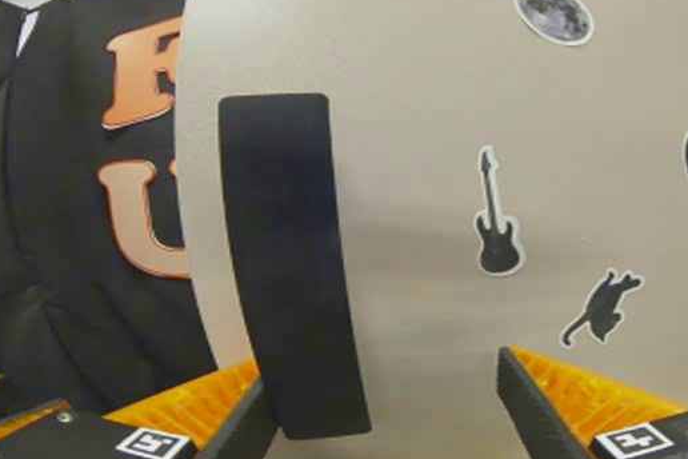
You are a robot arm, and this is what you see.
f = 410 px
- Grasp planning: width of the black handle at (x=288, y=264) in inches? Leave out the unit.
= 1.3
